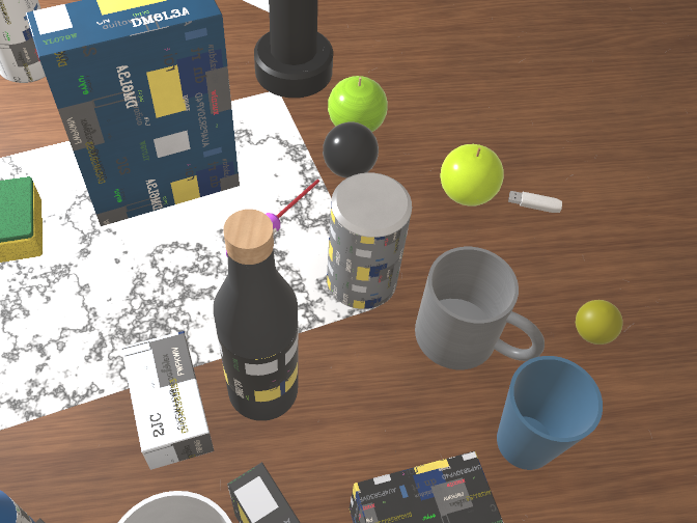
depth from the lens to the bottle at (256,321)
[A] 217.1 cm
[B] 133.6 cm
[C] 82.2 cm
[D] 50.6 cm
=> [D] 50.6 cm
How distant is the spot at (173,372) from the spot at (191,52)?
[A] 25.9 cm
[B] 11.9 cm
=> [A] 25.9 cm
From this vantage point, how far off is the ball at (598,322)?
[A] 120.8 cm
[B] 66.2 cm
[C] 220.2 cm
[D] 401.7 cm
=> [B] 66.2 cm
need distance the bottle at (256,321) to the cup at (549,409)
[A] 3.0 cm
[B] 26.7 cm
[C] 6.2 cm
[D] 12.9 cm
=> [B] 26.7 cm
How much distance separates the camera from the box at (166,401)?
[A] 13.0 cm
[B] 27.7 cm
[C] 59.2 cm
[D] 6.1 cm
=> [C] 59.2 cm
